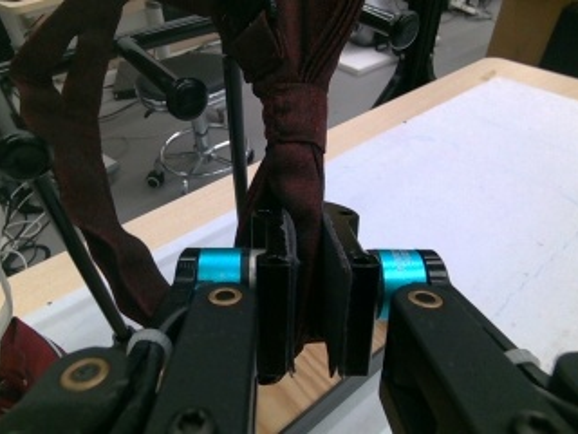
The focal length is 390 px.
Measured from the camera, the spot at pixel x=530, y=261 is 12 in away.
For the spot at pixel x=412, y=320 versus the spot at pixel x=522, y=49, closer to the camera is the spot at pixel x=412, y=320.
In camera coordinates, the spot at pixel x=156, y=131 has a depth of 67 in.
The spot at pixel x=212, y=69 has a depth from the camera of 44 in.
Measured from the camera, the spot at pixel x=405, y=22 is 6 in away.
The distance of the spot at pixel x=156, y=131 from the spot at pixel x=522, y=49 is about 71 in.
